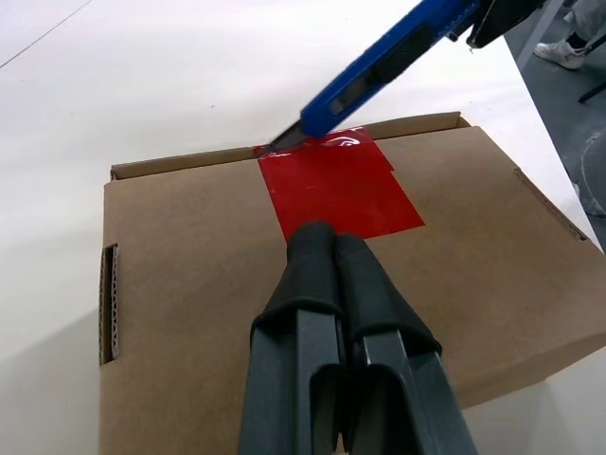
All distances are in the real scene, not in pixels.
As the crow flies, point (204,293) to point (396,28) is 117 mm.
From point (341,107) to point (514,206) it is 77 mm.
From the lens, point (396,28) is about 138 mm away.
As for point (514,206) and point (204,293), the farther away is point (514,206).
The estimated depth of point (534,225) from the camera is 131 mm.
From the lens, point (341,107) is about 153 mm away.
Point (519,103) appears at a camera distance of 275 mm.
